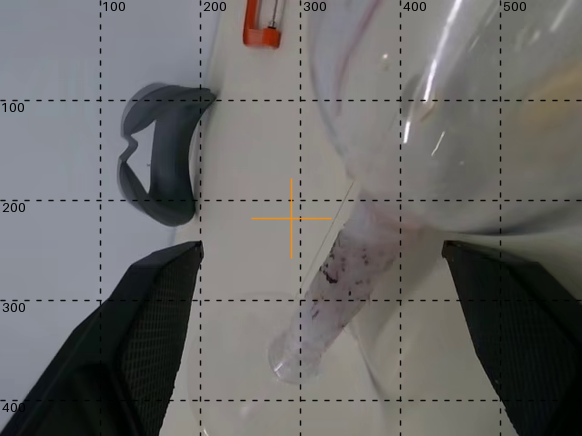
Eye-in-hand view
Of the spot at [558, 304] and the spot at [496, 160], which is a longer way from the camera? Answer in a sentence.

My answer is the spot at [496, 160].

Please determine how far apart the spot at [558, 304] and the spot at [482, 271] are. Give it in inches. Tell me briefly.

0.7 inches or so.

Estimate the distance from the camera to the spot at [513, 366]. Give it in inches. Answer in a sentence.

I'd say 2.8 inches.

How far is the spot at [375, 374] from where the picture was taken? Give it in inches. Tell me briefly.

Roughly 5.2 inches from the viewpoint.

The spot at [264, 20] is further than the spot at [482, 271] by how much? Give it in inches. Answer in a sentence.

The spot at [264, 20] is farther by 7.3 inches.

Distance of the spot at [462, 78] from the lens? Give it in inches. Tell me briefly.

Approximately 4.0 inches.

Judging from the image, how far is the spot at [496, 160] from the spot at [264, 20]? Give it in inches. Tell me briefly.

Looks like 9.0 inches.

